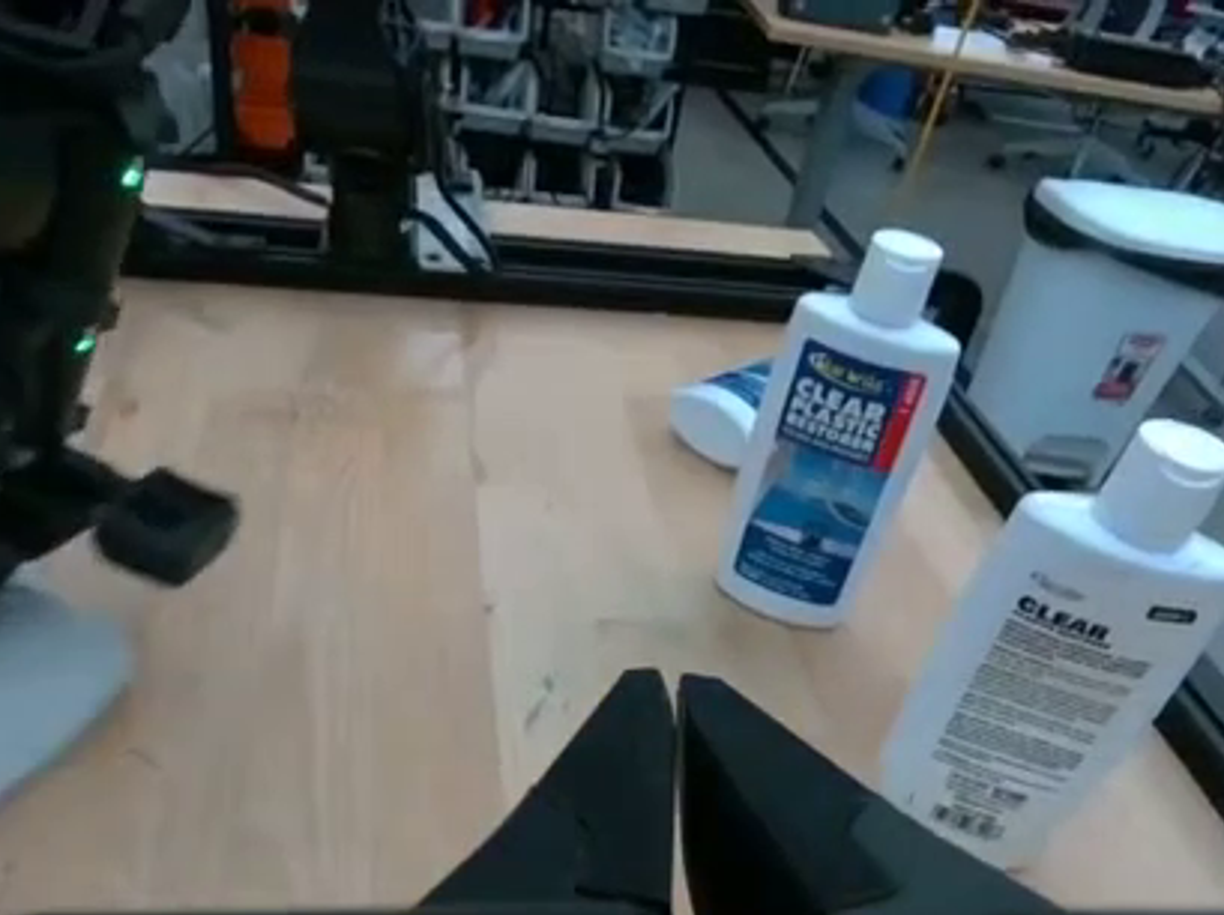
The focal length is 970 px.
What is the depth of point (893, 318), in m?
0.370
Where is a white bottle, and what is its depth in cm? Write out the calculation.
Position in the image: (1096, 599)
Edges: (975, 573), (1171, 694)
Size in pixels = √((1171 − 975)² + (694 − 573)²) = 230 px
Real size ≈ 7.2 cm
Depth = focal length × real size / size in pixels = 970 × 7.2 / 230 = 30.4 cm
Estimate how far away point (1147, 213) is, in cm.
194.4
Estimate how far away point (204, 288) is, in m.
0.630
